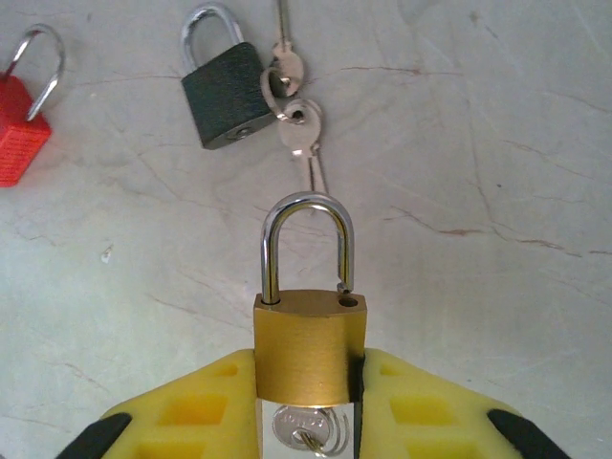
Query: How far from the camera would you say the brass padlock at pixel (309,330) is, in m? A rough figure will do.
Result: 0.08 m, roughly.
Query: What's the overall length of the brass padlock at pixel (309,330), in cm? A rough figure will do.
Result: Approximately 5 cm.
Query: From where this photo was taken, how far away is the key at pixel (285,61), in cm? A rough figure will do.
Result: 14 cm or so.
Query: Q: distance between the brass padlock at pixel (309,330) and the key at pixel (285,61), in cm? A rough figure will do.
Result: About 10 cm apart.
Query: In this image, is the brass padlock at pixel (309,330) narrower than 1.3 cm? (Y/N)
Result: N
